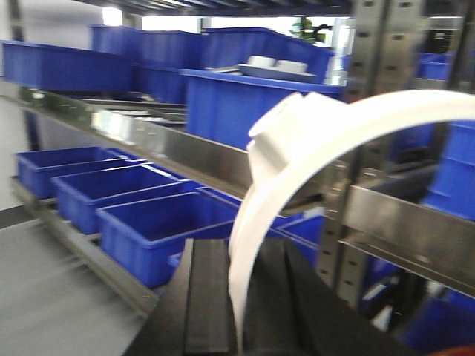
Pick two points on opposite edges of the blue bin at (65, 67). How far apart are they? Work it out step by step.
True size ≈ 17.1 cm
Edge pixels: (63, 90), (68, 48)
Apparent size = √((68 − 63)² + (90 − 48)²) = 42 px
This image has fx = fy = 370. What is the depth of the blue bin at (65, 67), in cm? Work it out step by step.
Distance = focal length × true size ÷ apparent size = 370 × 17.1 ÷ 42 = 150.6 cm
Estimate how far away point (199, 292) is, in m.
0.087
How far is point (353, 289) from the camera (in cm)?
77.1
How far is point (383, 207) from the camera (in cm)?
62.3
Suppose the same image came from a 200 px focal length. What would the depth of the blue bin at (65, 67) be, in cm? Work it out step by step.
Distance = focal length × true size ÷ apparent size = 200 × 17.1 ÷ 42 = 81.4 cm
